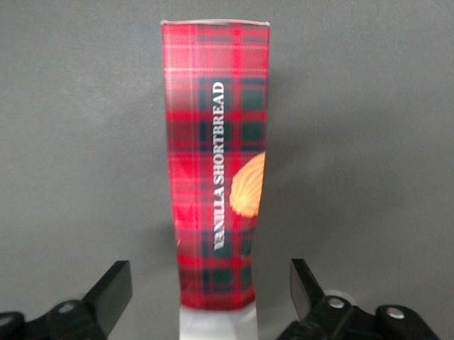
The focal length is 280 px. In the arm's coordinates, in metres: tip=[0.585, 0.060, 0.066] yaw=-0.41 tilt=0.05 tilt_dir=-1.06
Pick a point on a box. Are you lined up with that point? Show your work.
Box: pixel (216, 170)
Spot straight below the gripper: (208, 261)
Error right in the image ≈ 0.007 m
Error up in the image ≈ 0.062 m
Image right, in the arm's axes = (cos(yaw), sin(yaw)) = (cos(-0.41), sin(-0.41)) = (0.917, -0.399)
Image up, in the arm's axes = (-sin(yaw), cos(yaw)) = (0.399, 0.917)
Move = error right × image right + error up × image up = 0.007 × (0.917, -0.399) + 0.062 × (0.399, 0.917) = (0.031, 0.054) m
Target = tip + move = (0.585, 0.060) + (0.031, 0.054) = (0.616, 0.114) m
Length of the move = √(0.031² + 0.054²) = 0.062 m
Lined up (within 0.02 m)? 0.062 ≥ 0.02, so no
